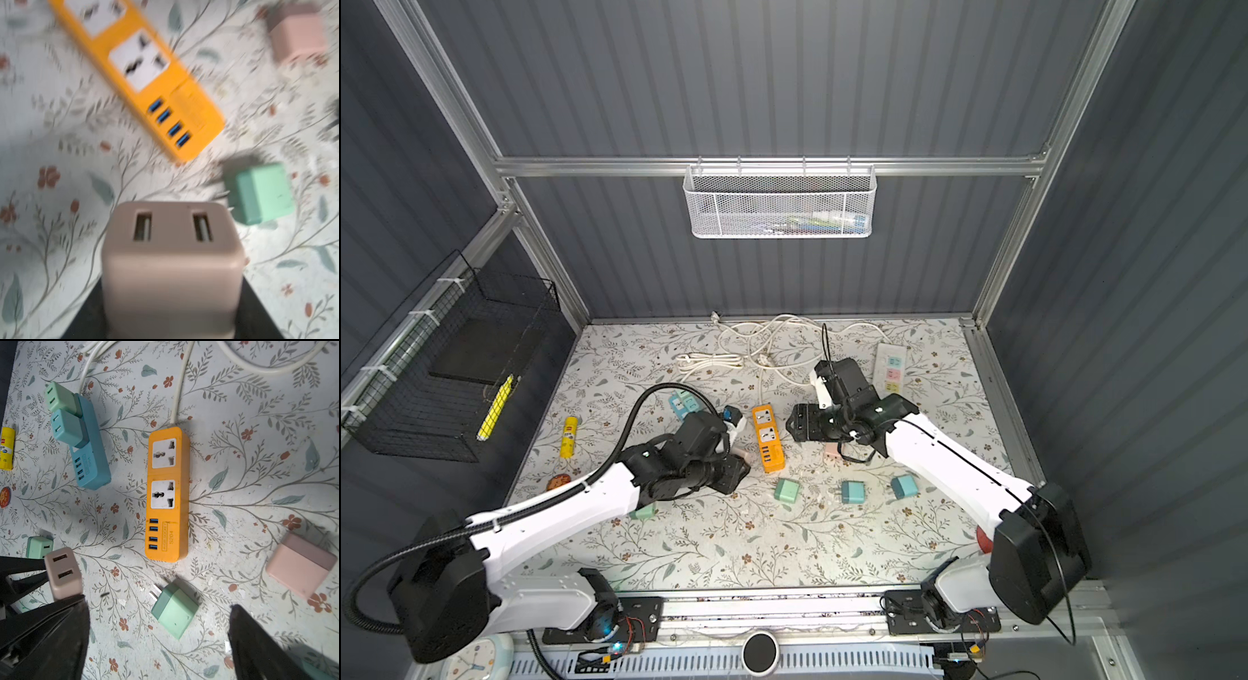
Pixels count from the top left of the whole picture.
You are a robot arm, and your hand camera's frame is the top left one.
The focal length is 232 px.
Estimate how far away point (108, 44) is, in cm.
17.0
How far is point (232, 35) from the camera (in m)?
0.224
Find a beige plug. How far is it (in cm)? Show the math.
Position in the image: (171, 258)
Endpoints: (101, 274), (242, 274)
Size in the image = 242 − 101 = 141 px
Actual size ≈ 3.9 cm
Depth = focal length × actual size / size in the image = 232 × 3.9 / 141 = 6.4 cm
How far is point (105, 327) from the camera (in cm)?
7.0
